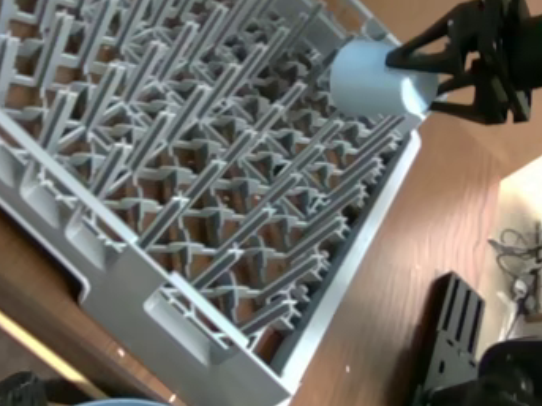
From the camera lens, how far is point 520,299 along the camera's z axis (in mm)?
2475

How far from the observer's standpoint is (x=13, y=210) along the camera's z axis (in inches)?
13.37

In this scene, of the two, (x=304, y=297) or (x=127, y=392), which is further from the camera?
(x=304, y=297)

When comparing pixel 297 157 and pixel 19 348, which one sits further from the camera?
pixel 297 157

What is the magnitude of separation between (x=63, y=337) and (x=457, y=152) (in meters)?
0.675

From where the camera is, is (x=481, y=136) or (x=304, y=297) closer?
(x=304, y=297)

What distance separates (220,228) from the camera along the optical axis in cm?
46.0

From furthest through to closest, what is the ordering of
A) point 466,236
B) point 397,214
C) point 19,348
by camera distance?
point 466,236 > point 397,214 > point 19,348

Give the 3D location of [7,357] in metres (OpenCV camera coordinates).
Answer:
(-0.170, 0.100, 0.323)

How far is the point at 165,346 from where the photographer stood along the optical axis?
350 millimetres

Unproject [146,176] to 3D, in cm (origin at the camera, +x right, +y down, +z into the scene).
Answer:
(-11.0, -2.3, 45.1)

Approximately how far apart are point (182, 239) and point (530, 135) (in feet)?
2.205

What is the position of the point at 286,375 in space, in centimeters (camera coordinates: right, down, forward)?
(1.2, 13.8, 40.6)

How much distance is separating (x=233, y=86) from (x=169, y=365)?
0.999 feet

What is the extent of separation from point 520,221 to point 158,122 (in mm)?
2870

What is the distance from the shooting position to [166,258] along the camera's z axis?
426 millimetres

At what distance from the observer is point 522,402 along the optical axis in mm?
81

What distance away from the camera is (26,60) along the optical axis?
1.435 feet

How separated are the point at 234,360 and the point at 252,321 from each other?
0.068 m

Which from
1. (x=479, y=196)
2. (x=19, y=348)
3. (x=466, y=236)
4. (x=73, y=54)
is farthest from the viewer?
(x=479, y=196)

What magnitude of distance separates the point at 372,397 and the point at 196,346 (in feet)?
0.729

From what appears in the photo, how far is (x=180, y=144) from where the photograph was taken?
484 mm

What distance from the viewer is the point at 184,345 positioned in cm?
34.1
